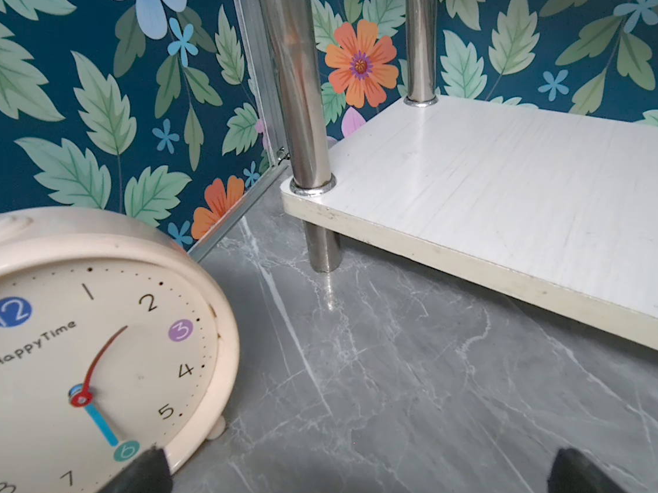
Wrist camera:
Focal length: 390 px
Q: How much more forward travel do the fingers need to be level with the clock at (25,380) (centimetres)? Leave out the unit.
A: 4.4
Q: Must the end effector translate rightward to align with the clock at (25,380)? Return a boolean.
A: false
